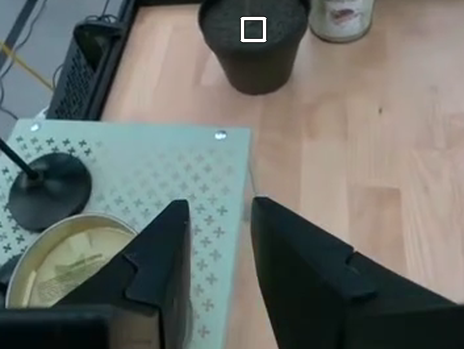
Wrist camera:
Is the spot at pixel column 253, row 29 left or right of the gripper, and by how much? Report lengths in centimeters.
6.9 cm right.
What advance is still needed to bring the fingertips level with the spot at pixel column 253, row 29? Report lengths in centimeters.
36.9 cm.
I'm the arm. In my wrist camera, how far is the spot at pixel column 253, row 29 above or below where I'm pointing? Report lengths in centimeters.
0.9 cm up.
